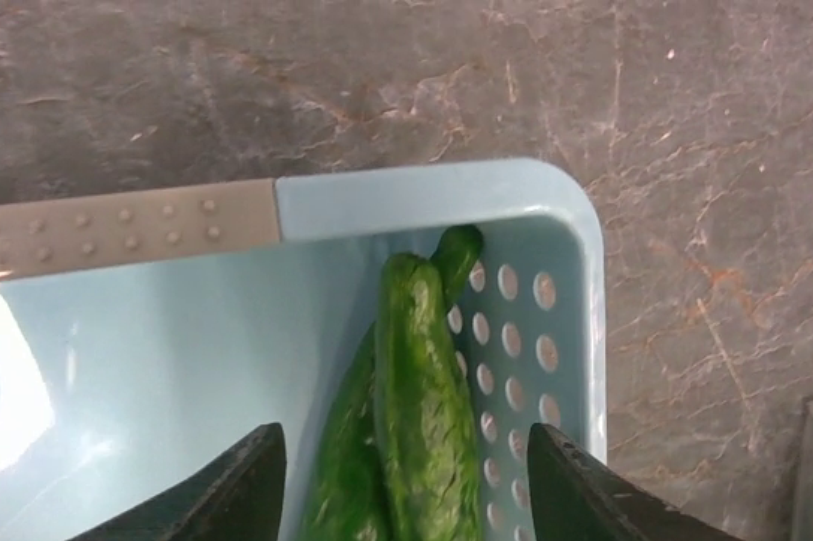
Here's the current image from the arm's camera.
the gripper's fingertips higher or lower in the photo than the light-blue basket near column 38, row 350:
lower
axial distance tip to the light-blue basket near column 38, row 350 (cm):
3
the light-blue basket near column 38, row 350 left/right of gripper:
left
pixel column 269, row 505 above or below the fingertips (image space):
below
